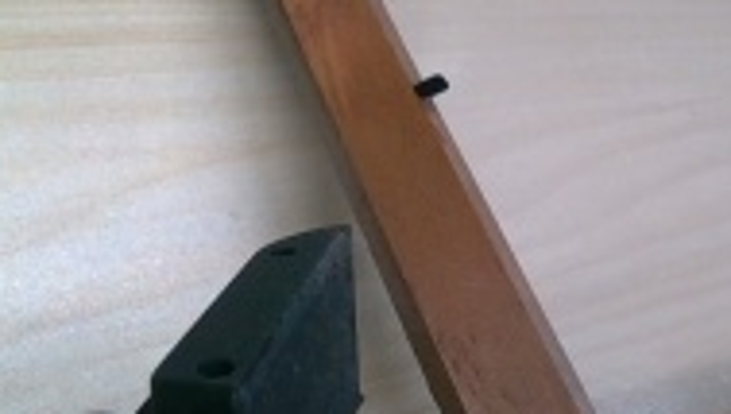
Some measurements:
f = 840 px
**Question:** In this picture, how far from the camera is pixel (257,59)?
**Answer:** 19.0 cm.

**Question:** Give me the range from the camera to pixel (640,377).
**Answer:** 16.9 cm.

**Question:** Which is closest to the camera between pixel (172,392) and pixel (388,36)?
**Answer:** Pixel (172,392).

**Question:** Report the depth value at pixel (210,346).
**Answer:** 7.7 cm.

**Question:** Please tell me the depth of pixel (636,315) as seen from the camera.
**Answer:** 17.8 cm.

